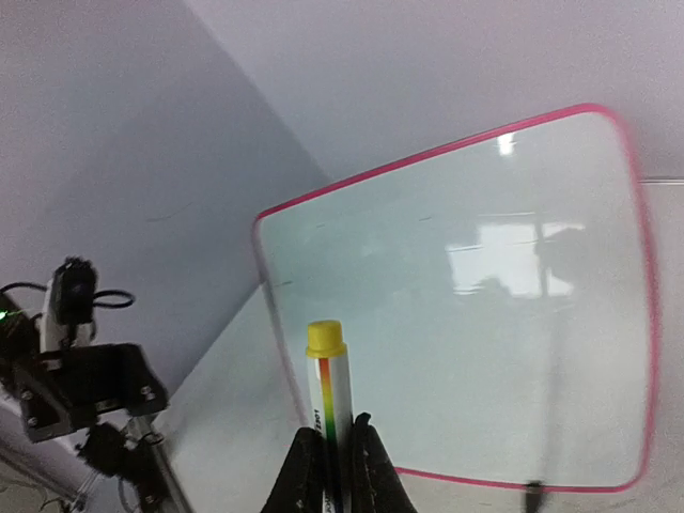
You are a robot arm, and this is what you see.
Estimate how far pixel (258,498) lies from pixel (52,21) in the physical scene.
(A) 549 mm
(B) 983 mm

B

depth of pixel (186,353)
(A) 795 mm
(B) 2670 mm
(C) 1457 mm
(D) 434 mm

A

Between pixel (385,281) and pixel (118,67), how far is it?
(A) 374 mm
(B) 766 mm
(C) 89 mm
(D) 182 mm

B

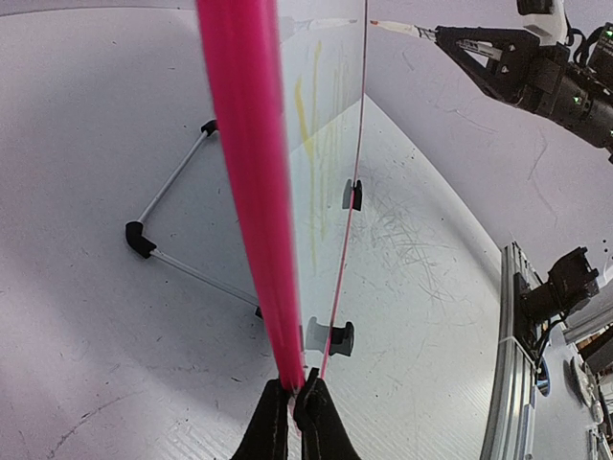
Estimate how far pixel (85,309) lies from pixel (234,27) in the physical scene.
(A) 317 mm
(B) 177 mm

B

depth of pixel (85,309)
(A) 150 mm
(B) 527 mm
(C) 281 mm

A

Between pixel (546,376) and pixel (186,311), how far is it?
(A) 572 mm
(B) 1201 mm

A

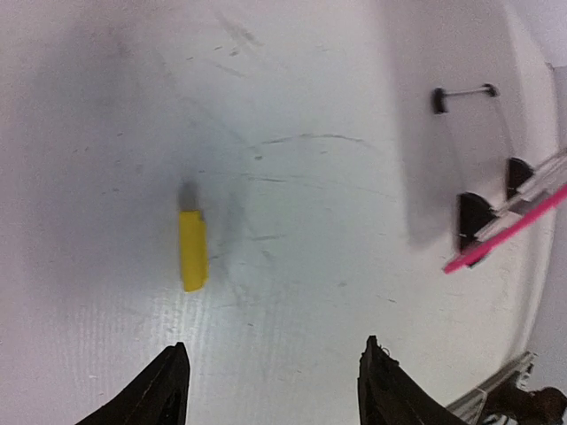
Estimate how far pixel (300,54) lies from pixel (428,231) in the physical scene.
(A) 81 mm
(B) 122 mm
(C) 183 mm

C

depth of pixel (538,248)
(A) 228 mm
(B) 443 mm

B

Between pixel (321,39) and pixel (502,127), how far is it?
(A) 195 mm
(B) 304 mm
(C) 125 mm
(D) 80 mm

B

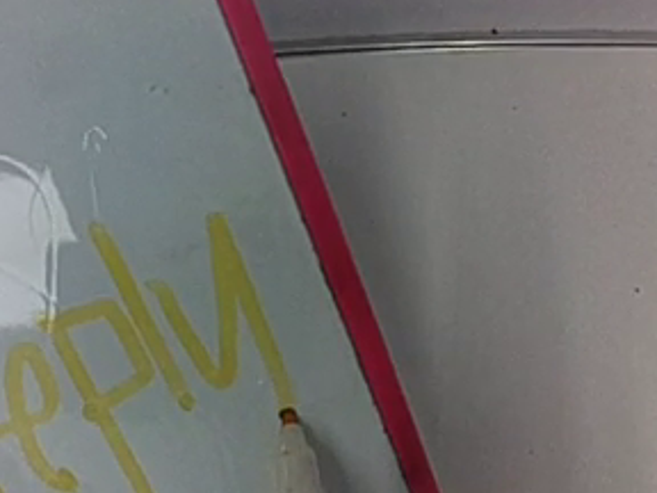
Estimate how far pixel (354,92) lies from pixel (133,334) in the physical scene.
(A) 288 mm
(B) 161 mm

A

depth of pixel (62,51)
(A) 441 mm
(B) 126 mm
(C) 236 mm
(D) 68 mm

B

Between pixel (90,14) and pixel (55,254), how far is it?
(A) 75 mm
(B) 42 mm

B

